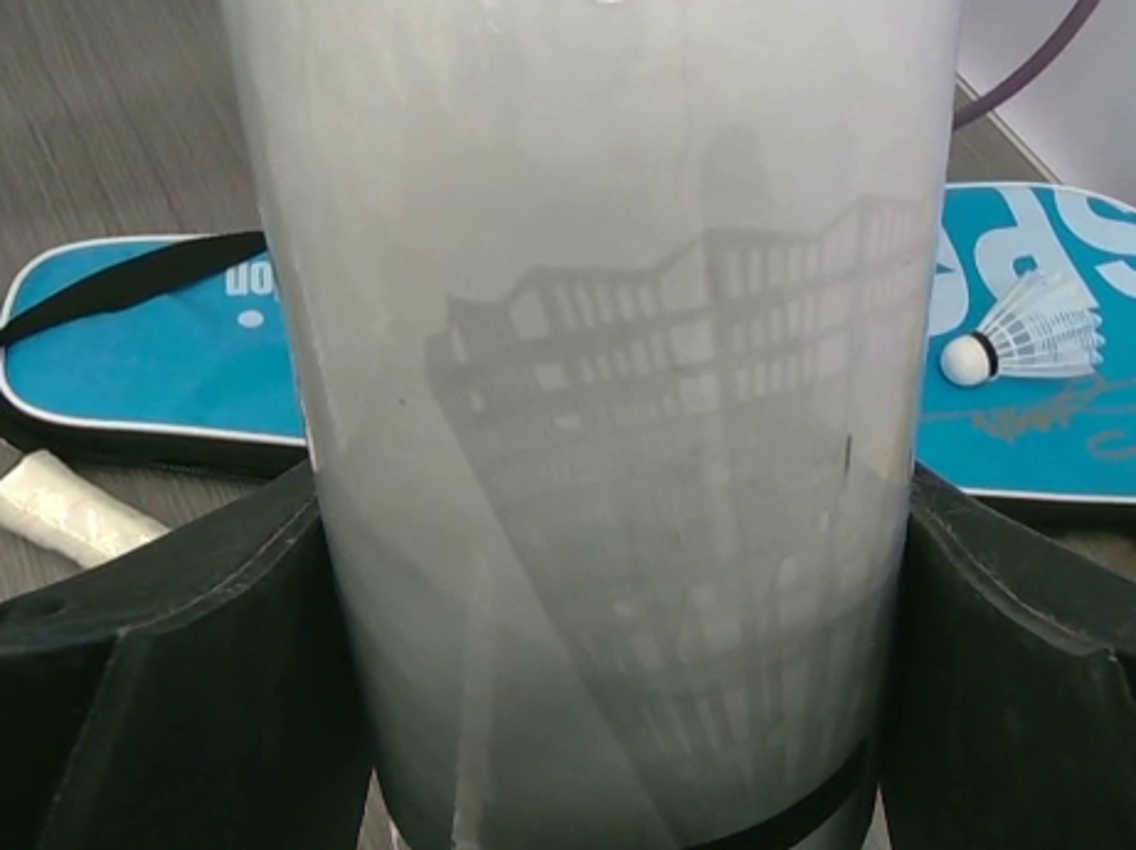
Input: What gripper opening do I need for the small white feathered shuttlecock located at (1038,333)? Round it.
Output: 6 centimeters.
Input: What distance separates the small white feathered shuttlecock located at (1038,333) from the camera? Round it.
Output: 51 centimeters.
